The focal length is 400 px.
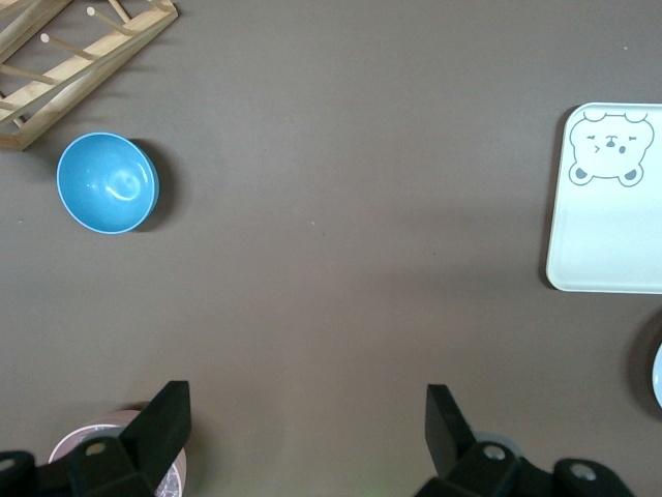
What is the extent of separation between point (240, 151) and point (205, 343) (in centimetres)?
30.1

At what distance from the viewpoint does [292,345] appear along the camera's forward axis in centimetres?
62.8

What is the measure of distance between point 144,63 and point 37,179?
0.775 ft

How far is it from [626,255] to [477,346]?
254 millimetres

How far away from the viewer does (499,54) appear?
0.543 meters

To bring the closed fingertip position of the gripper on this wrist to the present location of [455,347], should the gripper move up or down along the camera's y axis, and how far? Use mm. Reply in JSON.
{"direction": "down", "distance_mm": 84}

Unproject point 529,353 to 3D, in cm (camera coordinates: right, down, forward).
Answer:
(30.4, 15.6, 62.1)

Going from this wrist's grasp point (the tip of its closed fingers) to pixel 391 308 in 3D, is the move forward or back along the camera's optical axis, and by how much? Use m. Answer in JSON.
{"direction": "forward", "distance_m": 0.449}

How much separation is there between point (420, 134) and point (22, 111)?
0.528m

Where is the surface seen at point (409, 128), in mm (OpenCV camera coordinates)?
(105, -175, 564)

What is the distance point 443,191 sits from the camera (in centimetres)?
57.9

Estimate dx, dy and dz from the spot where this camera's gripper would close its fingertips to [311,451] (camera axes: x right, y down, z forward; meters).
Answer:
(-0.027, 0.267, 0.497)

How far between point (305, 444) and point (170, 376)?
0.812ft

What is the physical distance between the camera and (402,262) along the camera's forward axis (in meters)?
0.599

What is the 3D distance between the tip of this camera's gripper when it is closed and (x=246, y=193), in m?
0.463

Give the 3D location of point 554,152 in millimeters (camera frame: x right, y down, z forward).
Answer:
(313, -142, 564)

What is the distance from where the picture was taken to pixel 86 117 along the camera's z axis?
571mm

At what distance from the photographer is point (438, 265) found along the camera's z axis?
59.9 centimetres

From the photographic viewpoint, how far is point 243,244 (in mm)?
600

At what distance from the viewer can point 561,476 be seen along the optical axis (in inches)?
3.83

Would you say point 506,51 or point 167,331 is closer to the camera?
point 506,51

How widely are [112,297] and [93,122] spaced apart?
0.858 ft

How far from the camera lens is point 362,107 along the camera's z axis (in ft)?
1.836

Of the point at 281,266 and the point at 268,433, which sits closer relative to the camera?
the point at 281,266

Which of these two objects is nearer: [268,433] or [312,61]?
[312,61]
